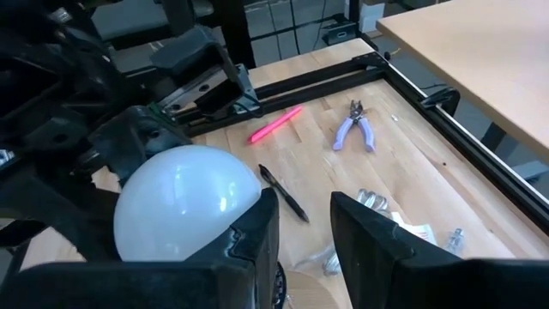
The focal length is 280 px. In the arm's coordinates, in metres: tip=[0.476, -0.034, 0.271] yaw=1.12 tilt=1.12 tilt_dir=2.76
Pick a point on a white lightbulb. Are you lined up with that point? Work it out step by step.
White lightbulb: at (184, 202)
Where the gripper would land if lowered straight down: below the image
Error right in the image ~ -0.042 m
Error up in the image ~ -0.006 m (measured parallel to the ground, though from here the point appears above the landing spot)
Image right, in the arm's axes = (cos(yaw), sin(yaw)) = (cos(1.12), sin(1.12)) = (0.436, 0.900)
Image up, in the arm's axes = (-sin(yaw), cos(yaw)) = (-0.900, 0.436)
Move = error right * image right + error up * image up = -0.042 * (0.436, 0.900) + (-0.006) * (-0.900, 0.436) = (-0.013, -0.040) m
Target = tip + move = (0.476, -0.034) + (-0.013, -0.040) = (0.463, -0.074) m
Length of the move = sqrt((-0.013)**2 + (-0.040)**2) = 0.042 m
Lined up (within 0.02 m)? 0.042 >= 0.02, so no
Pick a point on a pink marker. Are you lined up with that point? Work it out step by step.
Pink marker: at (274, 124)
Where the gripper would land if lowered straight down: below the image
Error right in the image ~ -0.054 m
Error up in the image ~ 0.322 m
Image right, in the arm's axes = (cos(yaw), sin(yaw)) = (cos(1.12), sin(1.12)) = (0.436, 0.900)
Image up, in the arm's axes = (-sin(yaw), cos(yaw)) = (-0.900, 0.436)
Move = error right * image right + error up * image up = -0.054 * (0.436, 0.900) + 0.322 * (-0.900, 0.436) = (-0.313, 0.092) m
Target = tip + move = (0.476, -0.034) + (-0.313, 0.092) = (0.163, 0.058) m
Length of the move = sqrt((-0.313)**2 + 0.092**2) = 0.326 m
Lined up (within 0.02 m)? 0.326 >= 0.02, so no
